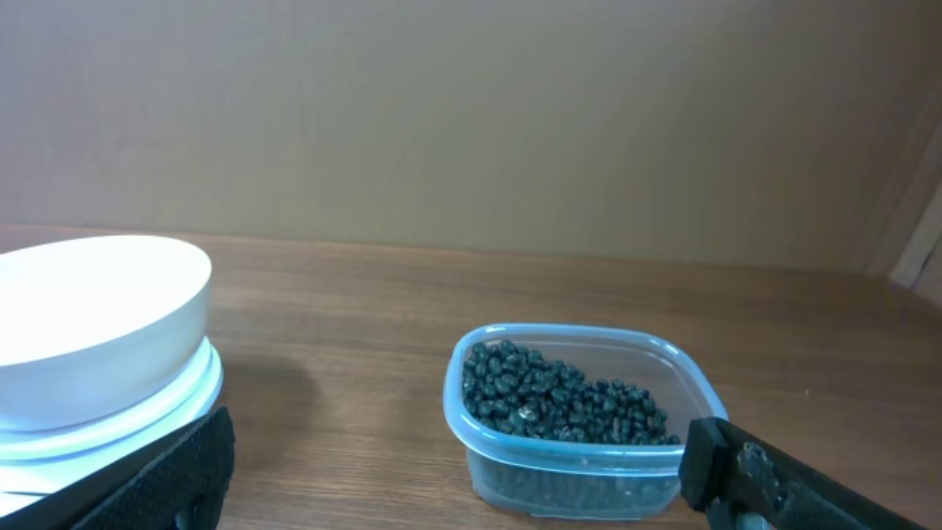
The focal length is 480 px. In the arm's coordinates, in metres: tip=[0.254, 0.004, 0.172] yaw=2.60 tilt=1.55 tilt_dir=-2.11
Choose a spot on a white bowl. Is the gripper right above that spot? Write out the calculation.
White bowl: pixel (103, 295)
Going straight down, the gripper lands: below the image
Error right in the image ≈ -0.279 m
Error up in the image ≈ 0.248 m
Image right, in the arm's axes = (cos(yaw), sin(yaw)) = (cos(2.60), sin(2.60)) = (-0.857, 0.516)
Image up, in the arm's axes = (-sin(yaw), cos(yaw)) = (-0.516, -0.857)
Move = error right × image right + error up × image up = -0.279 × (-0.857, 0.516) + 0.248 × (-0.516, -0.857) = (0.111, -0.357) m
Target = tip + move = (0.254, 0.004) + (0.111, -0.357) = (0.365, -0.353) m
Distance to move = √(0.111² + (-0.357)²) = 0.374 m
Lined up (within 0.02 m)? 0.374 ≥ 0.02, so no
